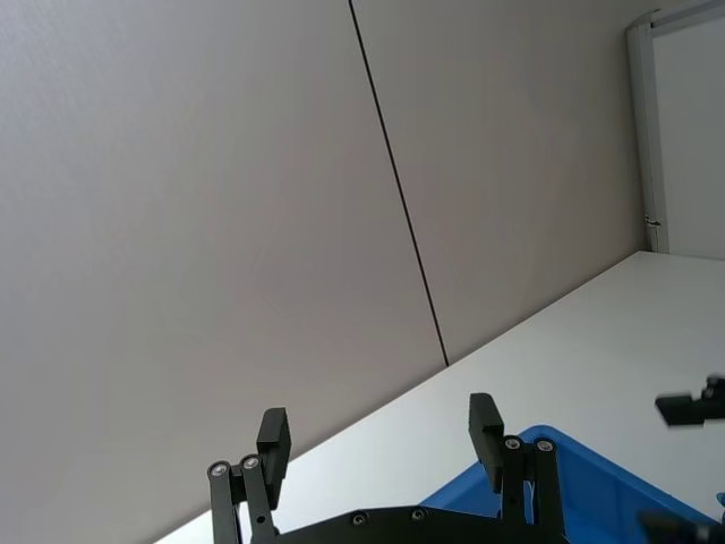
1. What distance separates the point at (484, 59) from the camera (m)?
0.562 m
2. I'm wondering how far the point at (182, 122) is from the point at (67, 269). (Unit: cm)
16.9 cm
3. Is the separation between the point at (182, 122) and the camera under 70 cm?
yes
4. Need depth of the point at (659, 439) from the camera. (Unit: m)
0.400 m
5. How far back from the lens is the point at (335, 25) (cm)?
47.3 cm
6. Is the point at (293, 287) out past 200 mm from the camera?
yes
